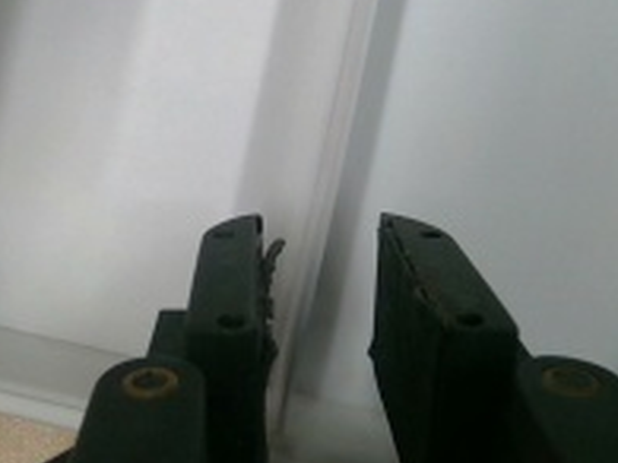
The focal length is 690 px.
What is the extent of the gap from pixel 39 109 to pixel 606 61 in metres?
0.102

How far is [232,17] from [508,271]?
2.57 inches

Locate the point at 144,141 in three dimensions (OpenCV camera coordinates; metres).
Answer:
(-0.030, -0.016, 0.121)

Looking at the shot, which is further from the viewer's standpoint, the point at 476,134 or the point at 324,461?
the point at 476,134

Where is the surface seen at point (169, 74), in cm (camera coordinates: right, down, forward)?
(-2.5, -2.8, 12.1)

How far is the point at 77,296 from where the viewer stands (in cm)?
12.0

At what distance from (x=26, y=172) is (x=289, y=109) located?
4.8 cm

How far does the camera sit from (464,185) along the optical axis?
0.412 feet

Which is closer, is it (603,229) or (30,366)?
(30,366)

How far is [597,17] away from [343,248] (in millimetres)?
62

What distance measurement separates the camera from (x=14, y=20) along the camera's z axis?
119mm

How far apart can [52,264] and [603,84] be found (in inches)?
4.09

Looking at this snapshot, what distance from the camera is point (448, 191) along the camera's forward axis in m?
0.125

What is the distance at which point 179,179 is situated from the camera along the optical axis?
0.398 feet

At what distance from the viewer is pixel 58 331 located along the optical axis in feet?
0.391

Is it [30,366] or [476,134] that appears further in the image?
[476,134]

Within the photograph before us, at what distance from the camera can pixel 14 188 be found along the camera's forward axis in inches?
4.67

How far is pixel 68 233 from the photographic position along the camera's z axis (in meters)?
0.120

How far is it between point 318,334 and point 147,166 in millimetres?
42

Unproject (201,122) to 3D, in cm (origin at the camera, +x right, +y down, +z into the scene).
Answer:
(-1.9, -1.9, 12.2)

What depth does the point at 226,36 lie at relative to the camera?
0.400 ft
